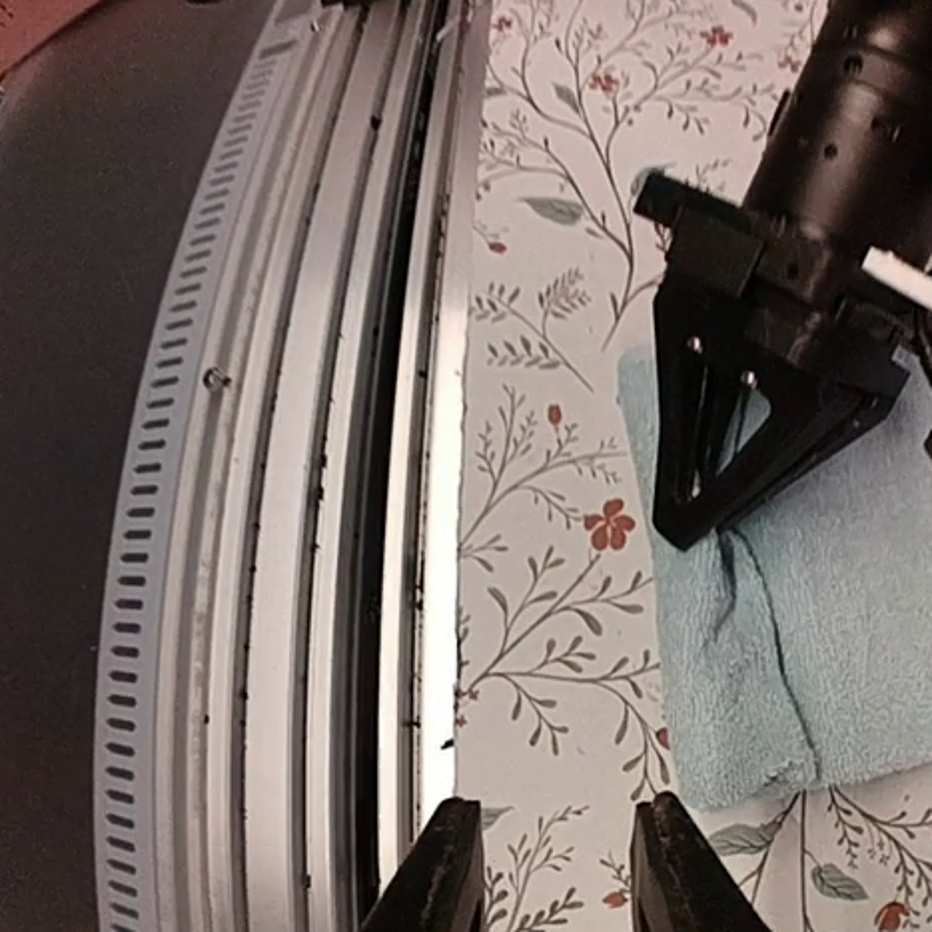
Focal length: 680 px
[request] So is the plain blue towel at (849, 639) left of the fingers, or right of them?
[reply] right
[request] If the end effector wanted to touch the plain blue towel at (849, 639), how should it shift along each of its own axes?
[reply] 10.3 cm to the right / 5.7 cm down / 10.8 cm forward
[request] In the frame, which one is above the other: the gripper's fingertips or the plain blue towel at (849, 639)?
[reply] the plain blue towel at (849, 639)
